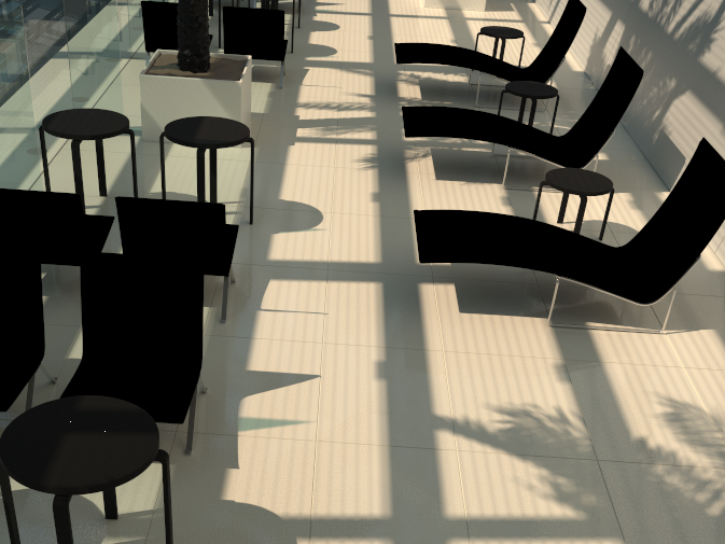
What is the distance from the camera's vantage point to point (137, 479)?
4923 mm

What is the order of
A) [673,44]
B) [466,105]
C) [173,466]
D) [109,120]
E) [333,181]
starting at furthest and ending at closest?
[466,105] > [673,44] > [333,181] > [109,120] > [173,466]

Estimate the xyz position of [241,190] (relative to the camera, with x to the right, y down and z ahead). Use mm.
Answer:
(-1101, -728, 8753)

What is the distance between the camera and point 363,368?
6143mm

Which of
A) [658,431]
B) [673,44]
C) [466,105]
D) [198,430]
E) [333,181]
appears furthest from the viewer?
[466,105]

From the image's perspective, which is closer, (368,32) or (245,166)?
(245,166)

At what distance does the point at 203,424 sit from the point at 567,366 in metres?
2.51

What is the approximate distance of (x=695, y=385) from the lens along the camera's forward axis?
6298 millimetres

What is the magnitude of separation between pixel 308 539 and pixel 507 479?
4.11ft

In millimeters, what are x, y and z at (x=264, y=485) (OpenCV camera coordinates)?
(-530, 1149, 4975)

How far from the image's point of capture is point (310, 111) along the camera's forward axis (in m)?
11.0

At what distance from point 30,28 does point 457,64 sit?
5.00m

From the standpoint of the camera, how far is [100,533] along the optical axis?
14.8ft

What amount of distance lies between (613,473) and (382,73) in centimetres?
823

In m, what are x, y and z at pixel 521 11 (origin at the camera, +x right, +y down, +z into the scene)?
(2.62, -4.23, 16.71)

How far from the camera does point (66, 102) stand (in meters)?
9.51

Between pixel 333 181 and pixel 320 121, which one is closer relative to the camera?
pixel 333 181

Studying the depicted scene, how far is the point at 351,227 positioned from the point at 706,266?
9.68 ft

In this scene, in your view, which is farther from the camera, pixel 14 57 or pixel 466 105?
pixel 466 105

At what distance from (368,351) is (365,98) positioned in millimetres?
5838

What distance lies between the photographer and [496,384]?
611 centimetres

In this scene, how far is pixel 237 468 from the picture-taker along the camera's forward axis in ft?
16.7

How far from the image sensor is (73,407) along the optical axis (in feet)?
13.7
